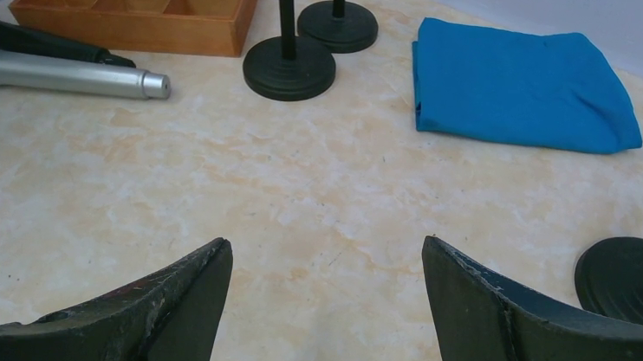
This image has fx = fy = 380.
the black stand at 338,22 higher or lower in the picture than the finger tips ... Higher.
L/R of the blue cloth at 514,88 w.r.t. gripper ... Right.
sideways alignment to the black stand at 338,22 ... Right by 0.6 cm.
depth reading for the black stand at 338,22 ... 50.0 cm.
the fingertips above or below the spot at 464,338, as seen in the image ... Above.
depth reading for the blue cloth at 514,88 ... 43.9 cm.
